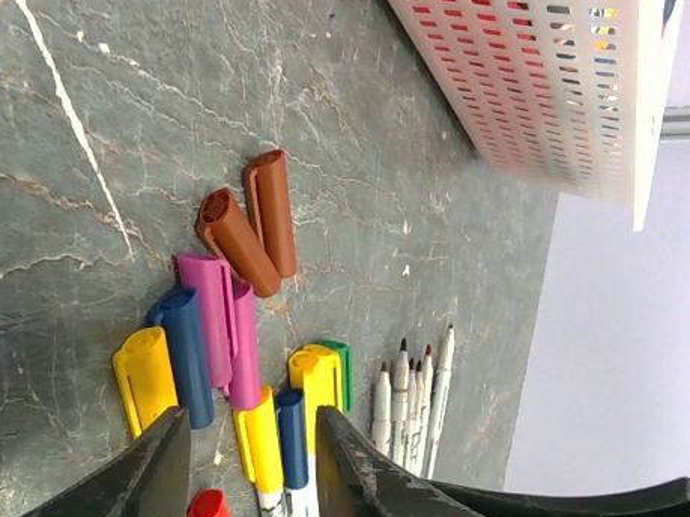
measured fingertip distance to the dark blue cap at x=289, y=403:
7.2 cm
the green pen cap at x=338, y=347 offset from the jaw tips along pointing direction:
7.5 cm
